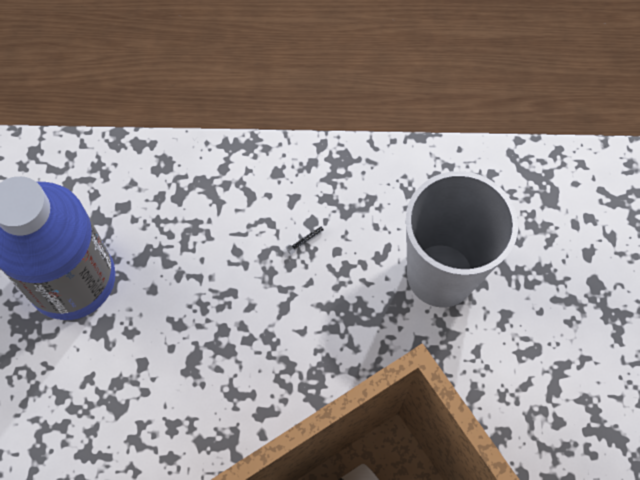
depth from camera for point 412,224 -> Around 55.5 cm
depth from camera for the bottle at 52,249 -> Around 51.9 cm
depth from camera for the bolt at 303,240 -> Around 62.0 cm
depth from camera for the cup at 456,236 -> Around 60.6 cm
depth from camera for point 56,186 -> Around 54.0 cm
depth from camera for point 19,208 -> Around 49.8 cm
